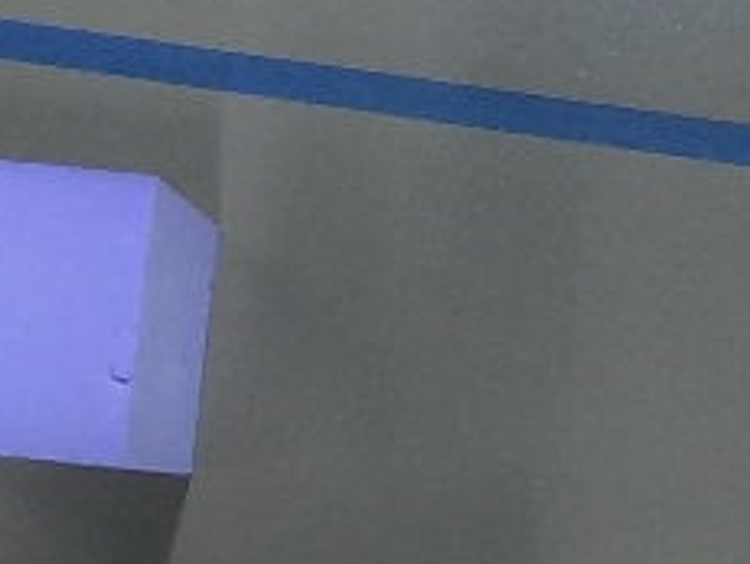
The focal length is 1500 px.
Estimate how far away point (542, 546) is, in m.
0.36
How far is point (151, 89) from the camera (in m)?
0.37
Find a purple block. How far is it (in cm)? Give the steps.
Position in the image: (27, 311)
Endpoints: (10, 454), (40, 168)
Span in the image = √((40 − 10)² + (454 − 168)²) = 288 px
True span ≈ 5.9 cm
Depth = focal length × true span ÷ span in the image = 1500 × 5.9 ÷ 288 = 30.7 cm
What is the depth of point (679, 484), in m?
0.36
